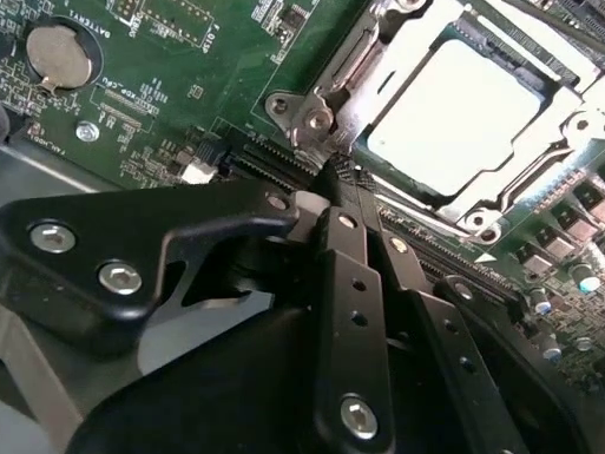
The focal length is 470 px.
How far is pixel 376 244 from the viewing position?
122mm

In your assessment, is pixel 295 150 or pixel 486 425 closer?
pixel 486 425

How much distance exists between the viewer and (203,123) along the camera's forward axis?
0.160m

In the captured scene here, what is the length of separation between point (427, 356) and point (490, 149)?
3.52 inches

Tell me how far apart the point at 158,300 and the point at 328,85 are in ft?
0.306

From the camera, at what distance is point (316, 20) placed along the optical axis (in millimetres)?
137

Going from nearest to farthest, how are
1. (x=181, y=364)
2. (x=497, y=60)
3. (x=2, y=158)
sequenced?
(x=181, y=364) → (x=497, y=60) → (x=2, y=158)

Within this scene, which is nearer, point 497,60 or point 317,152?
point 497,60

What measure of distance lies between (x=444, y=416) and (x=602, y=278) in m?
0.154

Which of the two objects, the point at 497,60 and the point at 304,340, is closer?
the point at 304,340

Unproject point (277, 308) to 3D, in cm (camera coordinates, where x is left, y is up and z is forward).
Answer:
(0.5, -1.5, 8.8)

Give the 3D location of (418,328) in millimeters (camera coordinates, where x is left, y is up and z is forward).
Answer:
(-23, -20, 92)

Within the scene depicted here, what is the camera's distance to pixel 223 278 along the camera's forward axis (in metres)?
0.107

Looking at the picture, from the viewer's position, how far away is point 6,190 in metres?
0.154

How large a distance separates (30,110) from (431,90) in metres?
0.135

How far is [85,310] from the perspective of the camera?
0.216 ft

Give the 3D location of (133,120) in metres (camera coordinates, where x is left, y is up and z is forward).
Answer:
(0.058, 0.037, 0.161)

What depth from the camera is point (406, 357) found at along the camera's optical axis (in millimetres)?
89

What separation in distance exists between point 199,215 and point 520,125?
0.350ft

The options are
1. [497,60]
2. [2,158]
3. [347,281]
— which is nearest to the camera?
[347,281]

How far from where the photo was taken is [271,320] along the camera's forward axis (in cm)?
8.4

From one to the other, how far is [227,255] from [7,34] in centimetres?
10.8

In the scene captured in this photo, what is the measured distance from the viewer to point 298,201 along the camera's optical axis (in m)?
0.125
